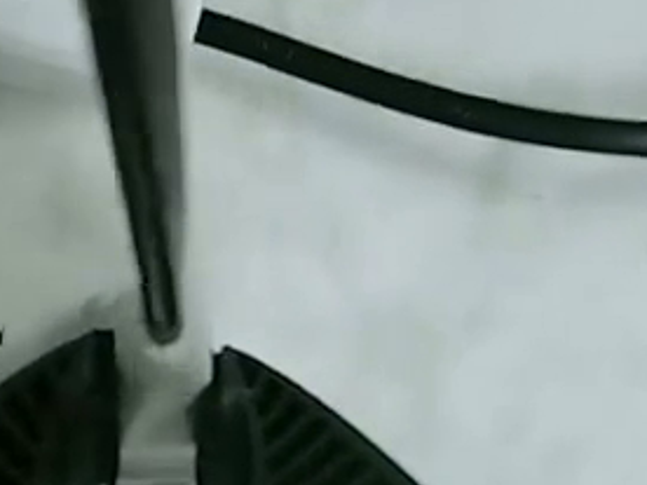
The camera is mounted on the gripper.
What's the z-distance of the white two-prong plug at [148, 429] from the camera?
A. 13.2 cm
B. 7.5 cm
A. 13.2 cm

distance camera point [200, 188]
A. 24.0 cm
B. 15.6 cm
C. 37.0 cm
B. 15.6 cm

What is the distance between the camera and point [350, 99]?
A. 16.1 cm
B. 28.9 cm
C. 9.0 cm
A. 16.1 cm

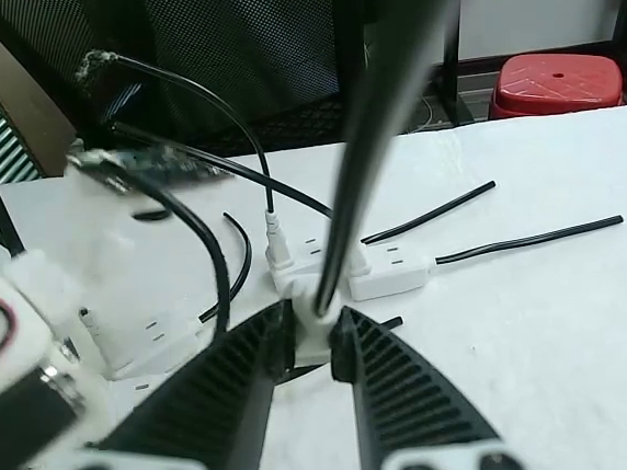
What's the z-distance of the white plug at [305, 344] from the camera?
A. 7.0 cm
B. 13.3 cm
B. 13.3 cm

distance camera point [294, 411]
A. 26.1 cm
B. 52.3 cm
A. 26.1 cm

What is the distance between the camera and point [569, 71]?
A. 105.1 cm
B. 222.5 cm
A. 105.1 cm

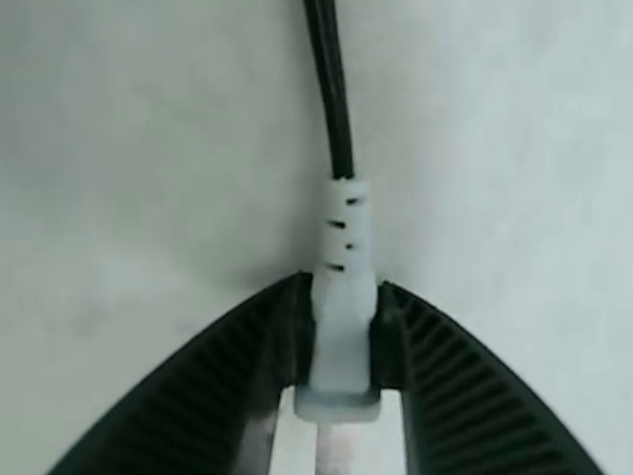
What's the z-distance of point [537, 322] from the camera?
A. 27.7 cm
B. 6.3 cm
C. 58.0 cm
D. 13.2 cm
D. 13.2 cm

distance camera the white plug at [341, 339]
A. 12.2 cm
B. 43.6 cm
C. 28.5 cm
D. 18.6 cm
A. 12.2 cm

What is the distance between the camera and point [63, 42]?
A. 11.1 cm
B. 17.3 cm
C. 4.5 cm
D. 7.1 cm
A. 11.1 cm

